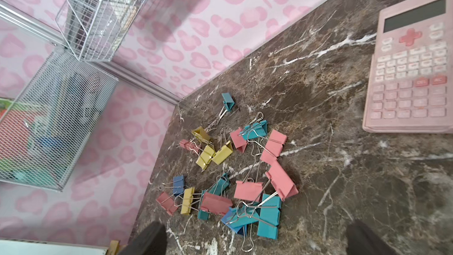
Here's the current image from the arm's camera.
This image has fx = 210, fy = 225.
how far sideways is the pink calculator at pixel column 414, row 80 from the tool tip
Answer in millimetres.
167 mm to the right or so.
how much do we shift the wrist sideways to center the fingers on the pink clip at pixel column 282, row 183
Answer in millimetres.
Roughly 40 mm to the right.
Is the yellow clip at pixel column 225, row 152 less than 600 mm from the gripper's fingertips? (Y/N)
Y
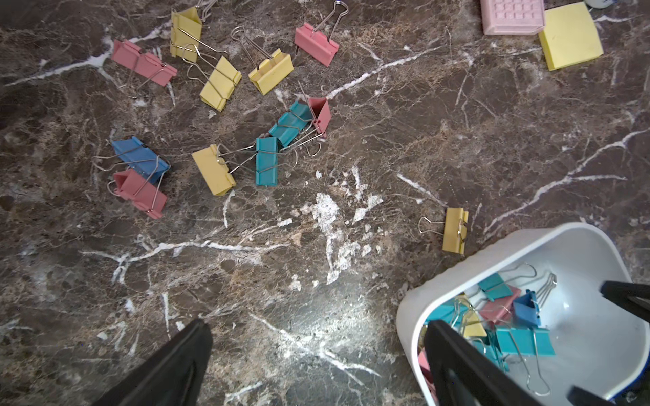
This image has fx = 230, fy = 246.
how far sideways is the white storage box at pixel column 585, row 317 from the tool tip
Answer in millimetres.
327 mm to the right or so.
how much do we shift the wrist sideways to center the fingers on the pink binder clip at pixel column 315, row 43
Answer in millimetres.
Roughly 3 mm to the left.
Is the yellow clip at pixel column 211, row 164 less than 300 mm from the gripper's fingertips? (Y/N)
Y
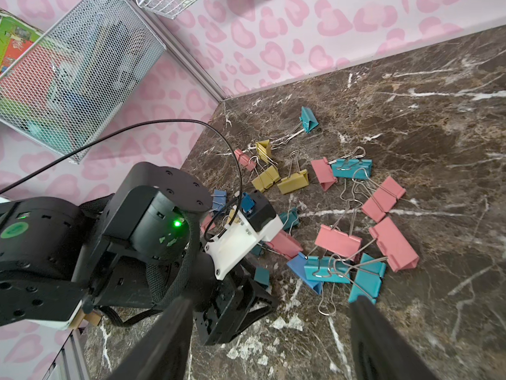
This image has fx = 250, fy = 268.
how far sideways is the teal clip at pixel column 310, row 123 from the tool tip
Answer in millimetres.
79 mm to the right or so.
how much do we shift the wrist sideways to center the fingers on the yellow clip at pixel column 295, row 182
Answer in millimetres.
Roughly 45 mm to the right.
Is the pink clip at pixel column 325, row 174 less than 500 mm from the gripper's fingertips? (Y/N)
Y
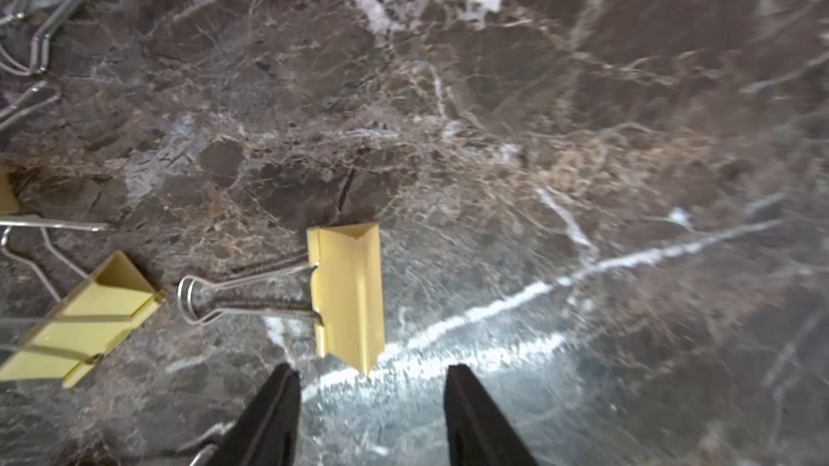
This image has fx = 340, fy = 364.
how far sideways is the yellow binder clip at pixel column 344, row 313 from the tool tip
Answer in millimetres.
11 mm to the left or so.
